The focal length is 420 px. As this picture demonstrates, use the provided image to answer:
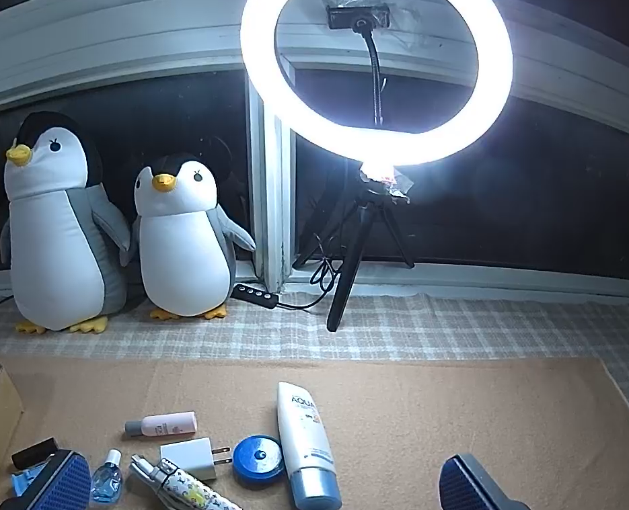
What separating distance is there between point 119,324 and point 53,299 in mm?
100

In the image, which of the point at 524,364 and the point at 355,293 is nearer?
the point at 524,364

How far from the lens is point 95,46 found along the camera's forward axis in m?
0.415

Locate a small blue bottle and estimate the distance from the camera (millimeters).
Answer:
(107, 483), 290 millimeters

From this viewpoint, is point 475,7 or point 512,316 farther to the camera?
point 512,316

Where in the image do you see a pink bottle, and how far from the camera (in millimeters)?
[162, 424], 353 millimeters

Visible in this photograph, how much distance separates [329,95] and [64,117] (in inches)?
13.47

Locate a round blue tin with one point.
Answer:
[258, 459]

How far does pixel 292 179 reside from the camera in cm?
55.2

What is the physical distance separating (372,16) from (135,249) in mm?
413

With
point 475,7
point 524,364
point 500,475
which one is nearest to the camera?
point 475,7

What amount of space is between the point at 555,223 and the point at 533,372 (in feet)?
0.964

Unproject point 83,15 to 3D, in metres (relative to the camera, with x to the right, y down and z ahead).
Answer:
(-0.261, -0.311, 0.393)

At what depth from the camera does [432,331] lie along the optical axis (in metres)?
0.539

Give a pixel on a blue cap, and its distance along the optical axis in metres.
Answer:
(315, 492), 0.287 metres

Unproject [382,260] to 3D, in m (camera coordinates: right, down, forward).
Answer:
(0.107, 0.007, 0.655)

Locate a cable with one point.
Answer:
(144,469)

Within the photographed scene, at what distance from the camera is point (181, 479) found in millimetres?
292

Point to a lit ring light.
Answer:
[376,50]

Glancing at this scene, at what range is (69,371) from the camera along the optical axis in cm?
42.7

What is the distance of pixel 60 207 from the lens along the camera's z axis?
44.6cm

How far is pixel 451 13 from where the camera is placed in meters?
0.422

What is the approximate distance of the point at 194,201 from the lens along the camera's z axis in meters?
0.477
